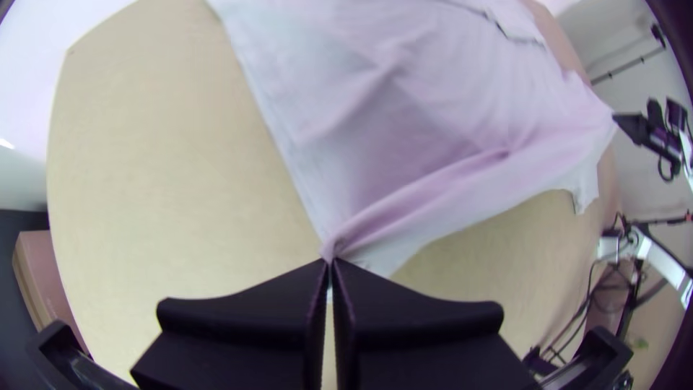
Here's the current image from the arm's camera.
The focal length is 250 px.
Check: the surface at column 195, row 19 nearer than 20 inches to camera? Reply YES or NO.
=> YES
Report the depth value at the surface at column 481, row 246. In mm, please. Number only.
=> 237
